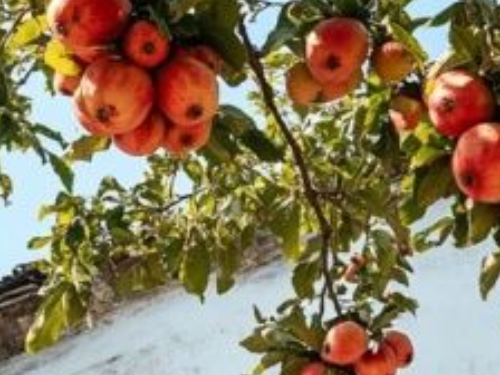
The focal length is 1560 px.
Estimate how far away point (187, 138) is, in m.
3.205
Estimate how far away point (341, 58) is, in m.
3.542
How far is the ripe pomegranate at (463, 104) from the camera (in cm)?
312.9
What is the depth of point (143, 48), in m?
3.039
